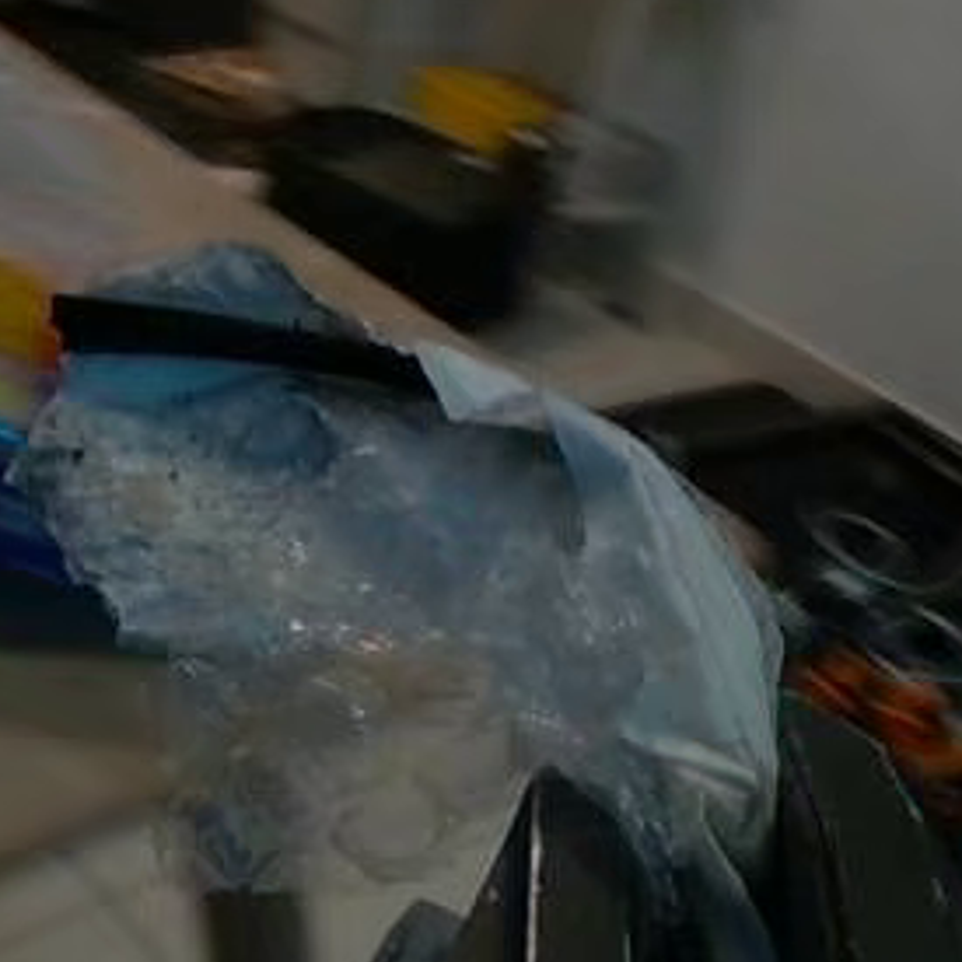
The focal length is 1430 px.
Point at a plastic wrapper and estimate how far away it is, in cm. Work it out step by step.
Position in the image: (414, 603)
Edge pixels: (354, 880), (552, 398)
Apparent size = √((552 - 354)² + (880 - 398)²) = 521 px
Real size ≈ 4.3 cm
Distance = focal length × real size / apparent size = 1430 × 4.3 / 521 = 11.8 cm
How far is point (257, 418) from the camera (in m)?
0.127
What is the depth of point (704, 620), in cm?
10.1
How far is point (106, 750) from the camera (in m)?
0.334
